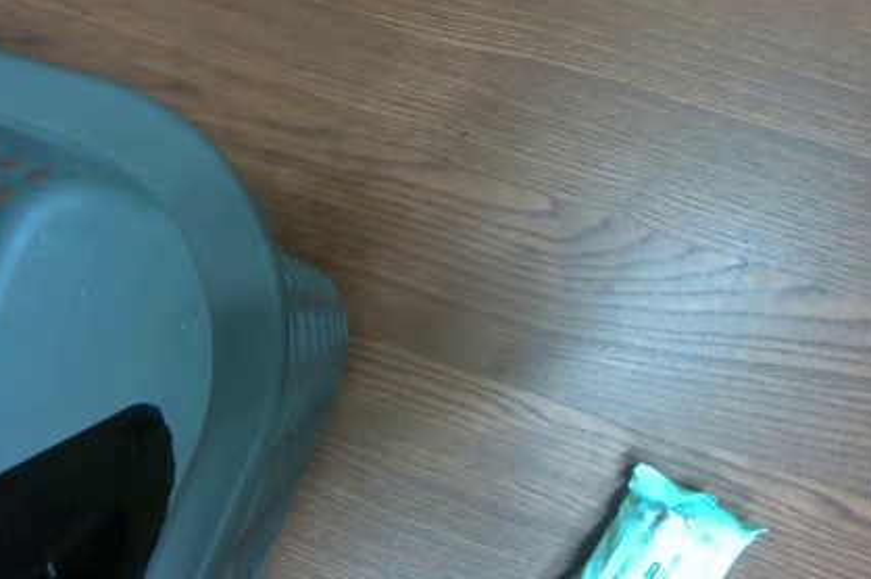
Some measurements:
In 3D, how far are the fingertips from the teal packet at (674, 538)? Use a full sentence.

The teal packet at (674, 538) sits 34.1 centimeters from the gripper's fingertips.

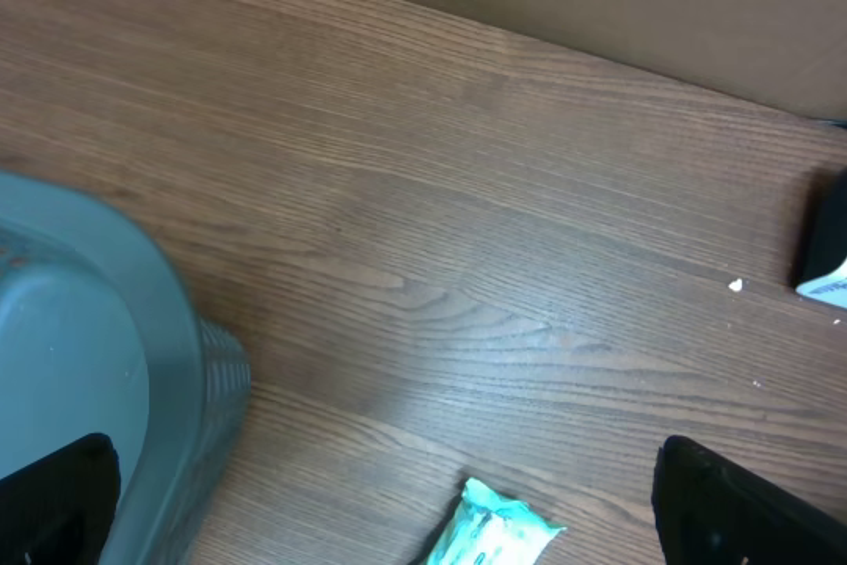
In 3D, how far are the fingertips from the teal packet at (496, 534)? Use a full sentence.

The teal packet at (496, 534) sits 34.3 centimeters from the gripper's fingertips.

